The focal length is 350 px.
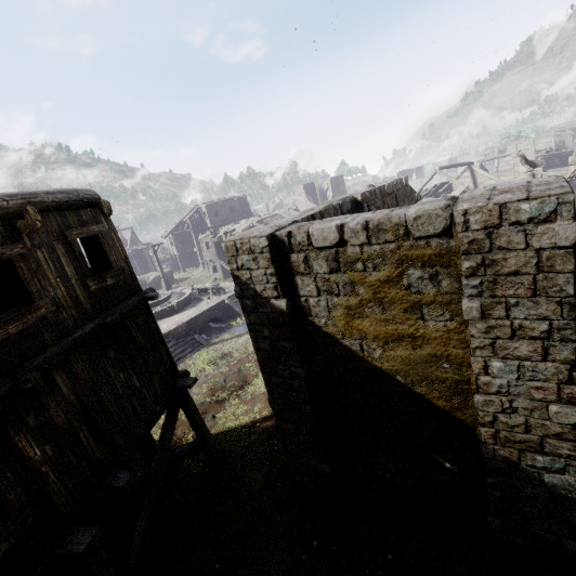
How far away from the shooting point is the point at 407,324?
20.0 ft

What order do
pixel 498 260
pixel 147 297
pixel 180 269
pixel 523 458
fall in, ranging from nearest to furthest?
pixel 498 260
pixel 523 458
pixel 147 297
pixel 180 269

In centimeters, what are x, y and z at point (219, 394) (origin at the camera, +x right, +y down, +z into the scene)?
(-338, 525, 1713)

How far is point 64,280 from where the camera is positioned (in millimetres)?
7357

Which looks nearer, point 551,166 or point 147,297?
point 147,297

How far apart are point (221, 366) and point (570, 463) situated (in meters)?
16.6

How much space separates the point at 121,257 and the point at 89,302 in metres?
1.79

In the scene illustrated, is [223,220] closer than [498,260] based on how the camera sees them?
No

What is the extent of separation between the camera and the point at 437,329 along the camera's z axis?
5.88m

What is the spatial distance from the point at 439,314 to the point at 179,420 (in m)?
13.5

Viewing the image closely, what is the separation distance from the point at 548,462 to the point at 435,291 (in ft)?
10.3

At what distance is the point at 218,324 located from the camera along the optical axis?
86.9ft

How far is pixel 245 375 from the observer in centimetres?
1888

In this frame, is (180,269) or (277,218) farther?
(180,269)

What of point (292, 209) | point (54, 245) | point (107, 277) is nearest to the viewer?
point (54, 245)

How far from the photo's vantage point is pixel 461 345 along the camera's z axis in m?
5.72

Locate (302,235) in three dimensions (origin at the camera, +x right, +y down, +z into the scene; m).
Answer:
(0.28, -1.01, 6.67)

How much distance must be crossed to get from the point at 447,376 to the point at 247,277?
434 centimetres

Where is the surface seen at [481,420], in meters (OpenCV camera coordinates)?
(3.20, 2.19, 5.72)

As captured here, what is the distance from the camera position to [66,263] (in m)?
7.50

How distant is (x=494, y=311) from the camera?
196 inches

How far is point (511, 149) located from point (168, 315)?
56.2 m

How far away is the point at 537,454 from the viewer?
17.8 feet
